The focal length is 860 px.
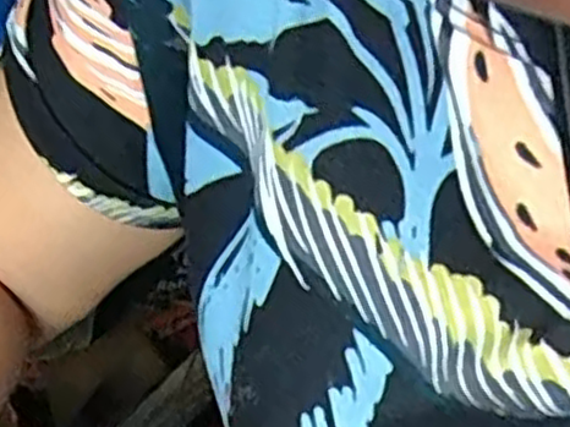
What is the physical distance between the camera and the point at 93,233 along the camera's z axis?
0.338 meters

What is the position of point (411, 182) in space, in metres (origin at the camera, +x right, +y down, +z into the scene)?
(0.032, -0.008, 0.218)

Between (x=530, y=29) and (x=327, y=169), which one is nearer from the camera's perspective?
(x=530, y=29)

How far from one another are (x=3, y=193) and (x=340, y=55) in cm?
16.8

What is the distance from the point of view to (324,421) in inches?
9.47

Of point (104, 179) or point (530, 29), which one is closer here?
point (530, 29)

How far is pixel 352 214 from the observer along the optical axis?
23.0 centimetres

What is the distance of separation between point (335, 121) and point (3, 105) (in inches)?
6.40

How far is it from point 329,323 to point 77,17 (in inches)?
4.74

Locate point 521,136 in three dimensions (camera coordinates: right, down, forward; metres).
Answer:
(0.051, -0.017, 0.188)

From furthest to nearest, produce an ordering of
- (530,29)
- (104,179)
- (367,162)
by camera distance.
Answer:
(104,179)
(367,162)
(530,29)

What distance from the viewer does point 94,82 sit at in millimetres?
266

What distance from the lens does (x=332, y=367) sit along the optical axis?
0.788 ft

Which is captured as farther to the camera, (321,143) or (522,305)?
(321,143)

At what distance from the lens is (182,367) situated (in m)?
0.972

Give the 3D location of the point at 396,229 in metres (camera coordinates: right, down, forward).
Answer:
(0.029, 0.004, 0.225)

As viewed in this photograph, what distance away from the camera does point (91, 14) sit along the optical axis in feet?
0.840

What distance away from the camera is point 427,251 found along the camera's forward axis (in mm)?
221

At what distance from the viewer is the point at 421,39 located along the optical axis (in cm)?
20.2

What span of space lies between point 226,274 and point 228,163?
3.7 centimetres

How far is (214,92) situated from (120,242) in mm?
120

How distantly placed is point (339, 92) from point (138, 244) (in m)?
0.149

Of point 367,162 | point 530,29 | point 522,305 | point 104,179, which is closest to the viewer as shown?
point 530,29
